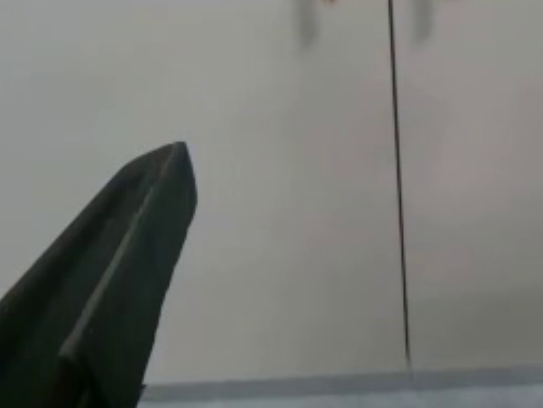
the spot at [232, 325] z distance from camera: 29.1 in
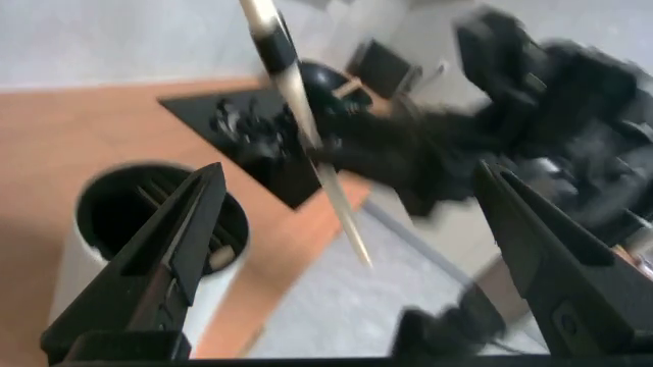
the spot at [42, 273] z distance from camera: 14.7 in
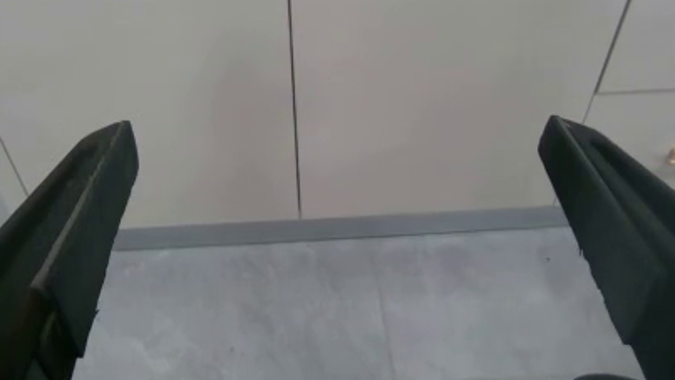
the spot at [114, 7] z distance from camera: 23.7 in
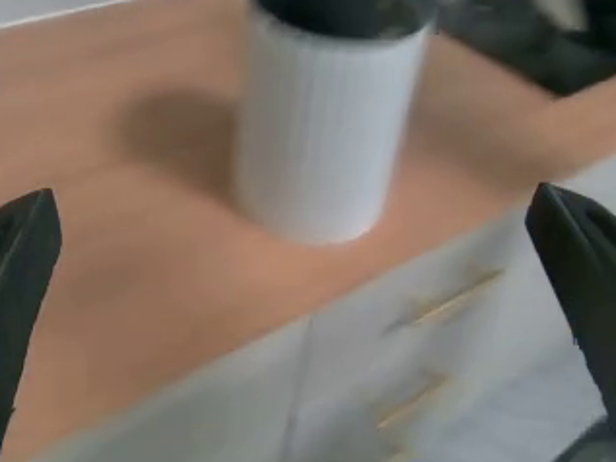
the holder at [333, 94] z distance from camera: 18.4 in
